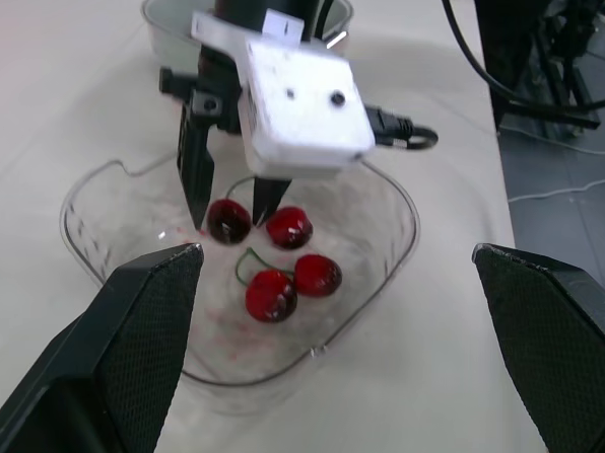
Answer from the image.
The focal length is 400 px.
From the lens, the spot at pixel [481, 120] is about 410 mm away.
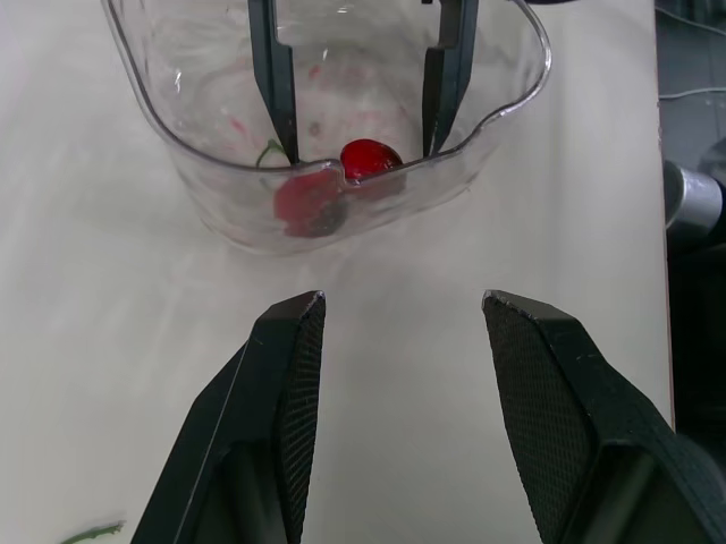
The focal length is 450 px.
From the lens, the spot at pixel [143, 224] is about 207 mm away.
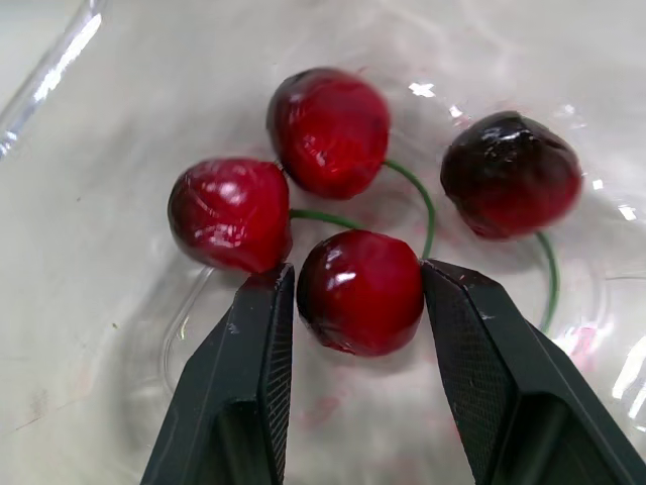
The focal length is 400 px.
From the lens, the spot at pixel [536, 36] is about 122 mm away.
